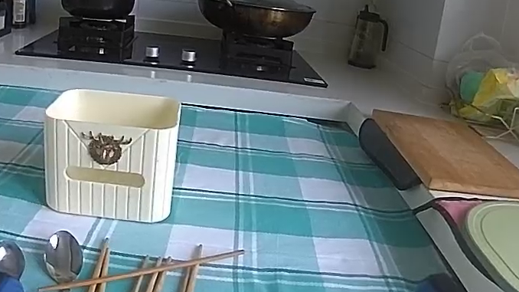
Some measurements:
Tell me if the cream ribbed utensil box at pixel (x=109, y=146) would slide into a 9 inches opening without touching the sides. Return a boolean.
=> True
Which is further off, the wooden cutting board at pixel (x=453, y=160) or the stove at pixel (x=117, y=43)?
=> The stove.
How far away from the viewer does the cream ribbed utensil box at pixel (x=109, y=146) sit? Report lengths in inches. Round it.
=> Around 21 inches.
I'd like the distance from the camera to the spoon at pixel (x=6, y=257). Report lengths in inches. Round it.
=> Around 17 inches.
